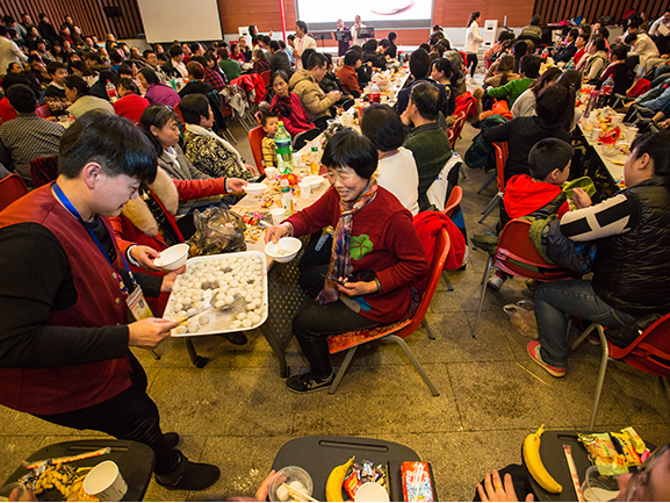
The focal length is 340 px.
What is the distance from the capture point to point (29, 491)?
0.98 metres

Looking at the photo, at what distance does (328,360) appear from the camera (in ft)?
6.95

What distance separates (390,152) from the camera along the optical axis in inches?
87.8

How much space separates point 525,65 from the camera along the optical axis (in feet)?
14.9

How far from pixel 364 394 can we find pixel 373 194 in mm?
1269

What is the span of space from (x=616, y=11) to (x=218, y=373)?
18567 mm

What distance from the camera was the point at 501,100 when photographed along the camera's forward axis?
4740 mm

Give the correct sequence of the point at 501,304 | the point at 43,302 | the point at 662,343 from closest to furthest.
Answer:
the point at 43,302, the point at 662,343, the point at 501,304

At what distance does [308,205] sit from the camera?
8.07ft

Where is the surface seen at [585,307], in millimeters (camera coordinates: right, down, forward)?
(1431, 317, 1890)

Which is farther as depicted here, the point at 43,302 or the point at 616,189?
the point at 616,189

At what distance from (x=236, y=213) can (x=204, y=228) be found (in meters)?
0.38

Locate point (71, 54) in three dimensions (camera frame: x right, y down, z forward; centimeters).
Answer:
(-660, -495, 882)

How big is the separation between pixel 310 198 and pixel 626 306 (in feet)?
6.64

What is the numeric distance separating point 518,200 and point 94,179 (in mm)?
2370

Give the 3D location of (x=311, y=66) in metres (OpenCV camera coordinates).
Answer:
(-0.34, -2.77, 5.13)

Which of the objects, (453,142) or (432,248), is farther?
(453,142)

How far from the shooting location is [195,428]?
6.69 feet

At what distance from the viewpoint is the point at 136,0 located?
15.5 metres

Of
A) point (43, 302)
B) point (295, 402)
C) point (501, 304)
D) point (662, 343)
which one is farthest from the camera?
point (501, 304)

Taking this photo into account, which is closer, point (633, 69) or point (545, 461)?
point (545, 461)

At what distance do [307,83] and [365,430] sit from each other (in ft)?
14.3

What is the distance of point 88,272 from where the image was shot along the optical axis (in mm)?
1146
